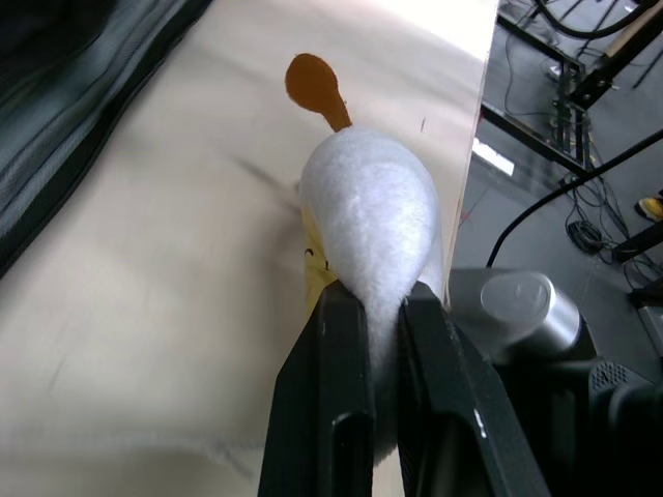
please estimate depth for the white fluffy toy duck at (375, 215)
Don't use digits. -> eight centimetres
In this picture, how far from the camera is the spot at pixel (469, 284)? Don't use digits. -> thirty-nine centimetres
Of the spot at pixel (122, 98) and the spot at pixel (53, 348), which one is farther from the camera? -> the spot at pixel (122, 98)
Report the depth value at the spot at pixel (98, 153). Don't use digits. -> fourteen centimetres
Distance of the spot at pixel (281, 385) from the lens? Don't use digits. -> six centimetres
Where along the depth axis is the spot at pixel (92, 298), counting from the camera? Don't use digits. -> eleven centimetres
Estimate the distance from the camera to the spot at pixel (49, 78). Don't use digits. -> fourteen centimetres
